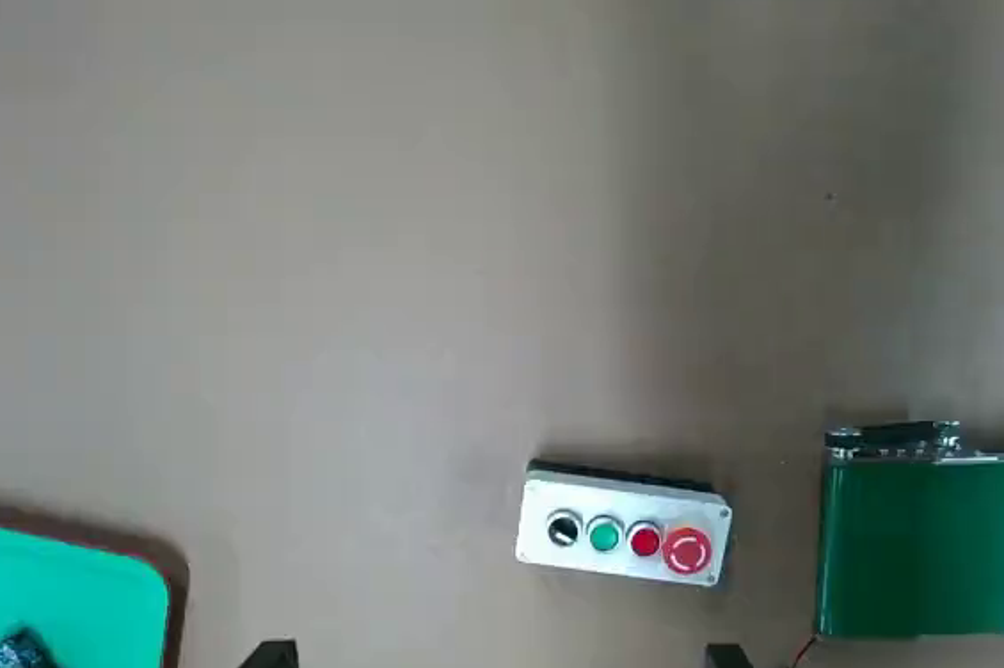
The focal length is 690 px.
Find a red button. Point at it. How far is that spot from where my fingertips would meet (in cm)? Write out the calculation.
Where the fingertips would meet: pixel (506, 654), depth ≈ 15.6 cm
Red button: pixel (688, 553), depth ≈ 54.4 cm
Forward = object depth - fingertip depth = 54.4 - 15.6 = 38.8 cm
Right of the fingertips ≈ 12.3 cm
Down from the fingertips ≈ 4.6 cm
Straight-line distance = sqrt(forward^2 + right^2 + down^2) = sqrt(38.8^2 + 12.3^2 + 4.6^2) = 41.0 cm
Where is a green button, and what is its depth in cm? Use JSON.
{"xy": [605, 535], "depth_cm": 55.4}
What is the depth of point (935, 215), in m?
0.576
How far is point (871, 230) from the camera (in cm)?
57.8
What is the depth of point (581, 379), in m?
0.605
